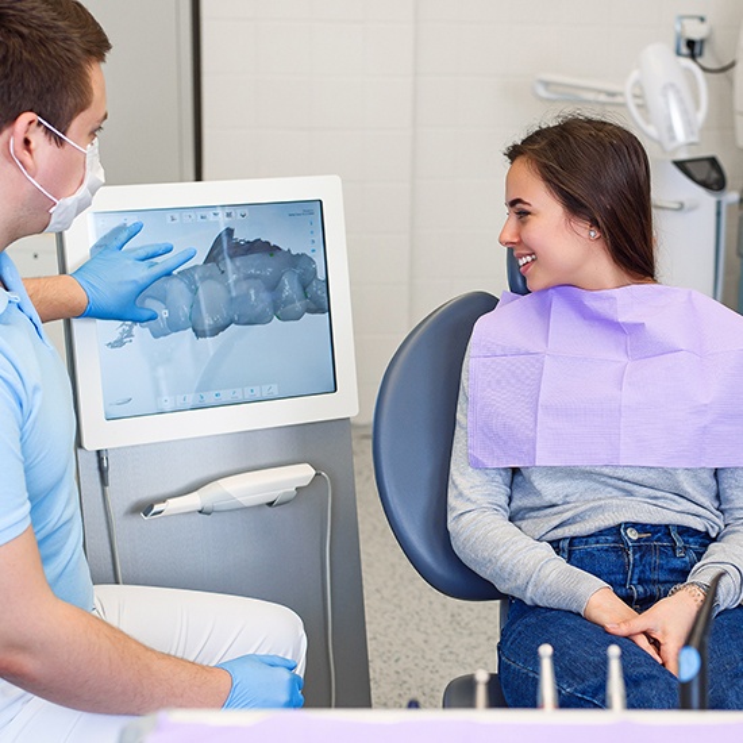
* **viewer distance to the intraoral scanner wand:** 2.8 m
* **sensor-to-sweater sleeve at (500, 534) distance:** 2.5 m
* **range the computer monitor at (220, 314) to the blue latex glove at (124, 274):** 0.2 m
